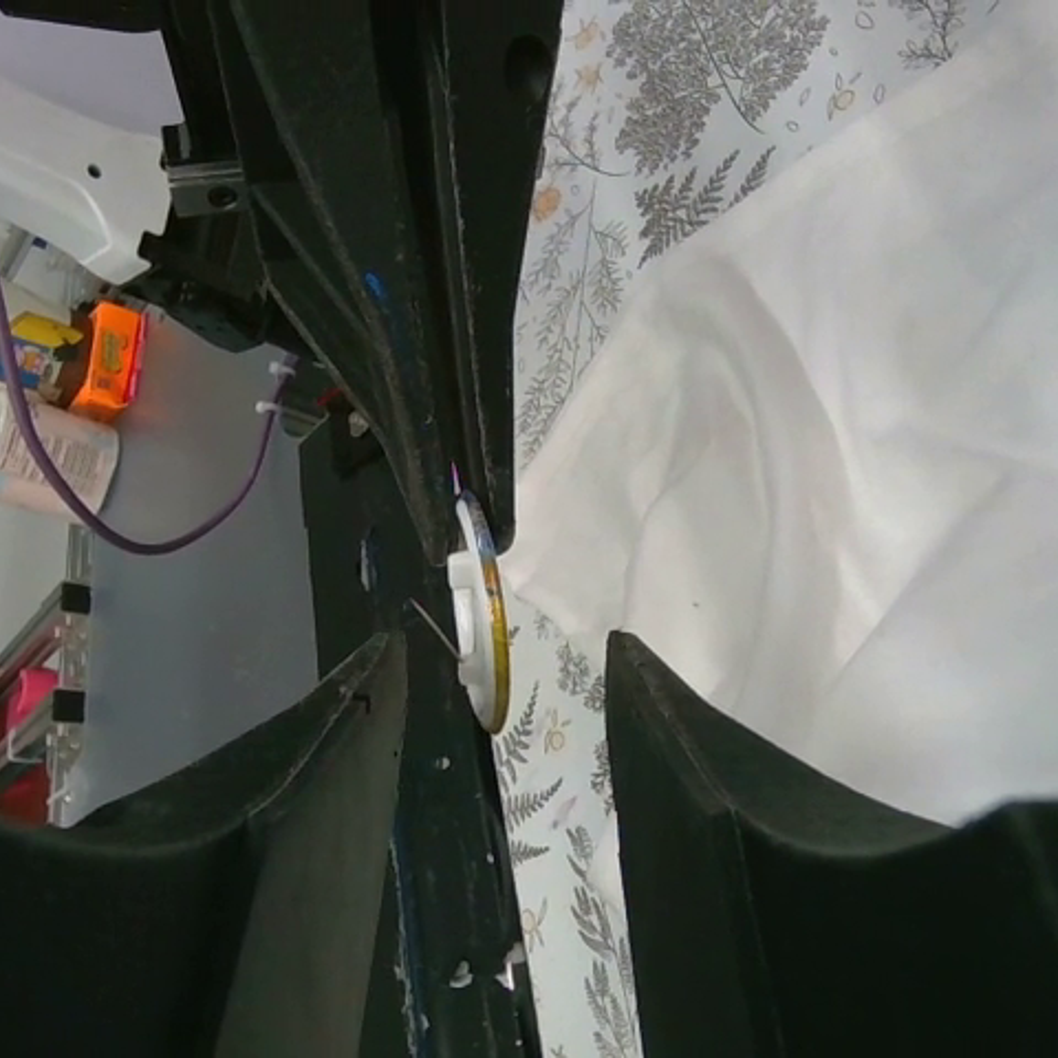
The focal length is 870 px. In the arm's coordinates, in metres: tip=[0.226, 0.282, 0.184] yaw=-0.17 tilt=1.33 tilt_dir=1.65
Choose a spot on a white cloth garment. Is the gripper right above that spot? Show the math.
White cloth garment: at (880, 457)
Where the gripper would land: (504, 649)
Gap right in the picture: about 0.010 m
Gap up in the picture: about 0.088 m
Picture right, in the arm's axes = (cos(yaw), sin(yaw)) = (cos(-0.17), sin(-0.17)) = (0.986, -0.169)
Picture up, in the arm's axes = (-sin(yaw), cos(yaw)) = (0.169, 0.986)
Move = gap right * picture right + gap up * picture up = 0.010 * (0.986, -0.169) + 0.088 * (0.169, 0.986) = (0.025, 0.085) m
Target = tip + move = (0.226, 0.282) + (0.025, 0.085) = (0.251, 0.367) m
Length of the move = sqrt(0.025^2 + 0.085^2) = 0.089 m
Lined up (within 0.02 m)? 0.089 >= 0.02, so no
